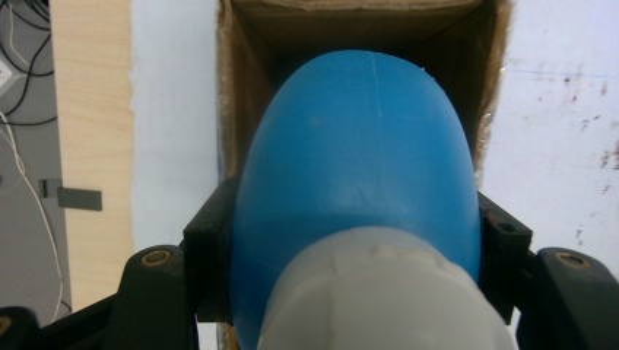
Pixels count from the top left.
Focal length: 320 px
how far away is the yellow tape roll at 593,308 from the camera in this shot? Not in view
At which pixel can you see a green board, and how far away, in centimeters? Not in the image
How far into the scene is the open cardboard box at 241,88, counting from the camera? 13 cm
Does the photo show a blue plastic bottle? Yes
